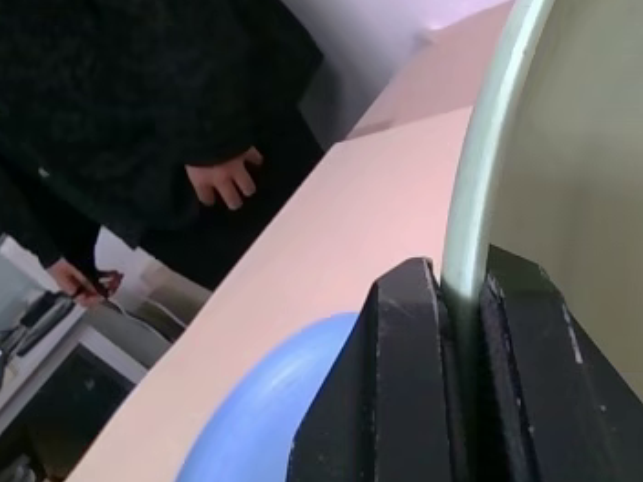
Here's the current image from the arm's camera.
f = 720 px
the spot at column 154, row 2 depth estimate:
32.9 in
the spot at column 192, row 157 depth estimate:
35.5 in
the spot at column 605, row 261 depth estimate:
4.7 in
